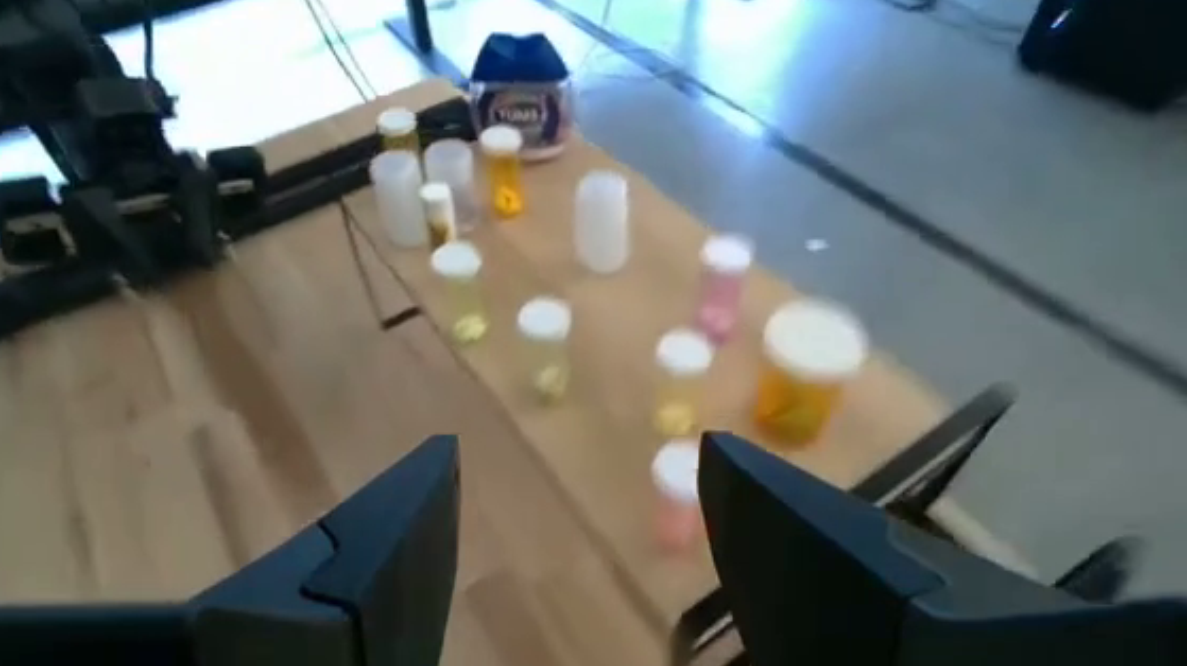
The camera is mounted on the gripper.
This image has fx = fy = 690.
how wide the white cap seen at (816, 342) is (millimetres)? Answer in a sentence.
The real-world width of the white cap seen at (816, 342) is close to 46 millimetres.
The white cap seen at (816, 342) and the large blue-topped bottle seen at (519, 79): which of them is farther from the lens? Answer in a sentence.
Between the large blue-topped bottle seen at (519, 79) and the white cap seen at (816, 342), the one that lies farther from the camera is the large blue-topped bottle.
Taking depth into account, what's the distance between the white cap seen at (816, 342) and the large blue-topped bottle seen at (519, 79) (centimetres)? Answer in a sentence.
The straight-line distance between the white cap seen at (816, 342) and the large blue-topped bottle seen at (519, 79) is 28.5 centimetres.
